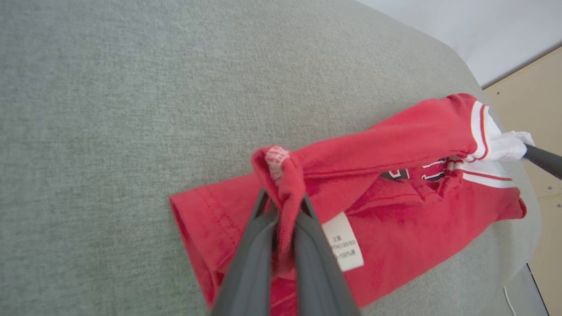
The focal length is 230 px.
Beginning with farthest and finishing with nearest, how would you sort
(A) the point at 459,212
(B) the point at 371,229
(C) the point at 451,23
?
(C) the point at 451,23 > (A) the point at 459,212 > (B) the point at 371,229

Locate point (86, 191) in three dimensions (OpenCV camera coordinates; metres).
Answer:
(-0.090, 0.015, 0.103)

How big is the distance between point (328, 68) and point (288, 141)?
0.105 meters

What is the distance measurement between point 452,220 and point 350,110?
0.490 feet

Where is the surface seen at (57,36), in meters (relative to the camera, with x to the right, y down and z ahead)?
(-0.125, -0.069, 0.122)

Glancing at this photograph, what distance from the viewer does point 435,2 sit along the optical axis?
2.094 feet

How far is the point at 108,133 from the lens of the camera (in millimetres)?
115

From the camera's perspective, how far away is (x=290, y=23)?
23.4 centimetres

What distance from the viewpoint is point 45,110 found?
0.106 m

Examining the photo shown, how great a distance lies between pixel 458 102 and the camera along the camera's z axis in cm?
28.0

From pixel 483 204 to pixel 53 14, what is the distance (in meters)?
0.414

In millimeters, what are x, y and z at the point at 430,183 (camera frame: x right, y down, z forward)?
(145, 25, 223)

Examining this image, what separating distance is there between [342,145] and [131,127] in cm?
11.9

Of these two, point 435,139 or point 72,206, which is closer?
point 72,206

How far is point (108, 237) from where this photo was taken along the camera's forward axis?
0.330 ft

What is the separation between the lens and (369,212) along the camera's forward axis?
0.177 m

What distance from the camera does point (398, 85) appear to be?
0.948ft

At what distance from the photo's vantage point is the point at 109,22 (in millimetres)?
140

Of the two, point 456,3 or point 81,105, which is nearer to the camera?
point 81,105

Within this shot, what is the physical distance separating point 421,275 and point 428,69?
31.5 centimetres

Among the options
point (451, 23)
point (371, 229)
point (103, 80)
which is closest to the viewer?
point (103, 80)

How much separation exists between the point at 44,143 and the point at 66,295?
6.8 centimetres

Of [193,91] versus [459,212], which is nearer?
[193,91]
